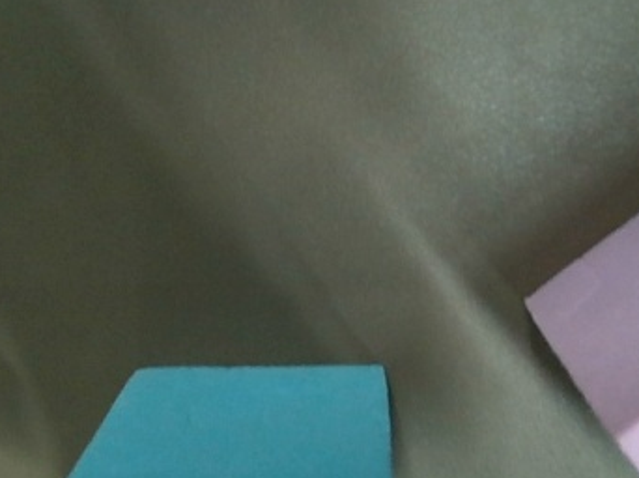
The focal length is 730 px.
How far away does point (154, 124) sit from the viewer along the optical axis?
0.506 ft

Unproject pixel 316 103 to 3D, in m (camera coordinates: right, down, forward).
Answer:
(-0.001, -0.028, 0.152)

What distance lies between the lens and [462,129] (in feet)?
0.498

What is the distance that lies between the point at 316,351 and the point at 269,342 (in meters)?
0.011

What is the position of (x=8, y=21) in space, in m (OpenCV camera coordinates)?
(-0.066, -0.046, 0.151)

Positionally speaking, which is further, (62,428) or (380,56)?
(62,428)

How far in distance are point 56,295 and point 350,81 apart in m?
0.083

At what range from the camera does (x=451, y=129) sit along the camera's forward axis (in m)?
0.152

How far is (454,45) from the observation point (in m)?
0.148

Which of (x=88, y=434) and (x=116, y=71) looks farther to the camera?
(x=88, y=434)

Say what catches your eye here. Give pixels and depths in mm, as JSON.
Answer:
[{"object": "light blue block", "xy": [232, 473], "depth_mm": 127}]

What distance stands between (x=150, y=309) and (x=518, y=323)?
8.3 centimetres

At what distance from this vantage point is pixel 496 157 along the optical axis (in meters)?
0.153

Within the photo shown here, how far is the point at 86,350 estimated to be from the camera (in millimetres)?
168

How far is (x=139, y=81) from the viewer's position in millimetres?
152

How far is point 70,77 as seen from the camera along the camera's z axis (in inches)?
6.02

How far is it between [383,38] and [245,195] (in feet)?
0.143
